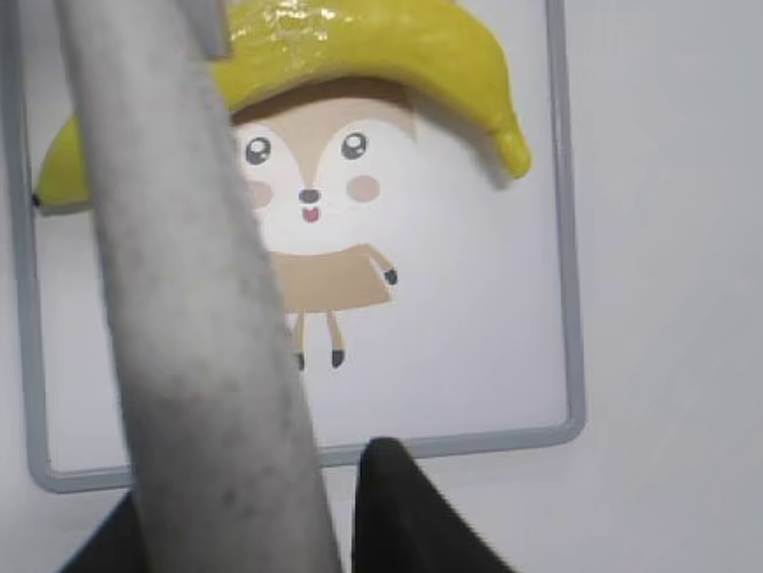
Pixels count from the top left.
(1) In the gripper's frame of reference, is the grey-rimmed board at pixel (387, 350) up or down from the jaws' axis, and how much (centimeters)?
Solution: Move 7.5 centimeters down.
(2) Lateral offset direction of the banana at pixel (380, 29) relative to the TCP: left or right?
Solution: right
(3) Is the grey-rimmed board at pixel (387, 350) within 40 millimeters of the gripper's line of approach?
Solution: No.
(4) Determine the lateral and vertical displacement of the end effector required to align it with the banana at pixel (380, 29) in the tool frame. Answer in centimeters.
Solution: Move 4.0 centimeters right and 4.4 centimeters up.
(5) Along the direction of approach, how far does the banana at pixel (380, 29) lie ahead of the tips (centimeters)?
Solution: Roughly 22.2 centimeters.
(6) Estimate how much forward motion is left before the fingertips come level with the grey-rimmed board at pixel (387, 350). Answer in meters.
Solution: About 0.208 meters along the axis.
